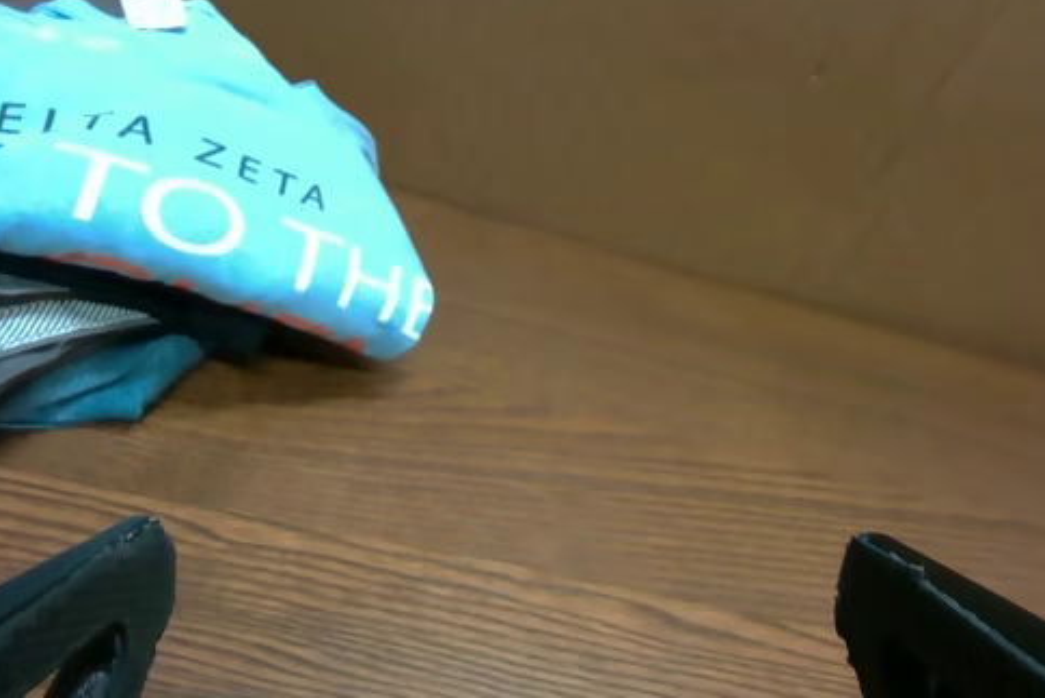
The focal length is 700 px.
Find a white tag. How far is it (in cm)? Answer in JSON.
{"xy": [152, 7], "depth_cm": 33.6}
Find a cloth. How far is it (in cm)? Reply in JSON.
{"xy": [143, 160], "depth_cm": 27.2}
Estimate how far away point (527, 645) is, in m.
0.276
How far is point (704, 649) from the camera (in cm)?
30.1
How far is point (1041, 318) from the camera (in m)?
0.692
